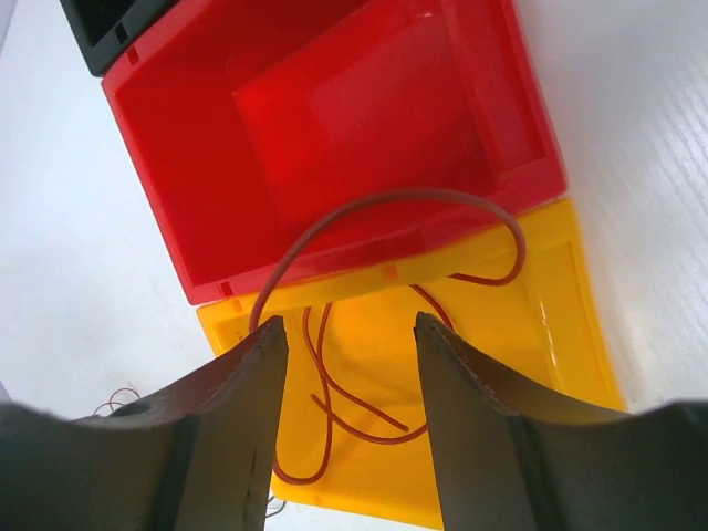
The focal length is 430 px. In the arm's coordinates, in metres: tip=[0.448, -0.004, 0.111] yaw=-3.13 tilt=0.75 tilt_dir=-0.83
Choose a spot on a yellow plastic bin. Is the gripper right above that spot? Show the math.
Yellow plastic bin: pixel (396, 478)
Where the gripper would land: (449, 253)
Gap right in the image ~ 0.000 m
Gap up in the image ~ -0.105 m
Image right, in the arm's axes = (cos(yaw), sin(yaw)) = (cos(-3.13), sin(-3.13)) = (-1.000, -0.012)
Image up, in the arm's axes = (-sin(yaw), cos(yaw)) = (0.012, -1.000)
Move = gap right * image right + gap up * image up = 0.000 * (-1.000, -0.012) + (-0.105) * (0.012, -1.000) = (-0.001, 0.105) m
Target = tip + move = (0.448, -0.004) + (-0.001, 0.105) = (0.447, 0.101) m
Distance to move = sqrt((-0.001)**2 + 0.105**2) = 0.105 m
Lined up (within 0.02 m)? 0.105 >= 0.02, so no
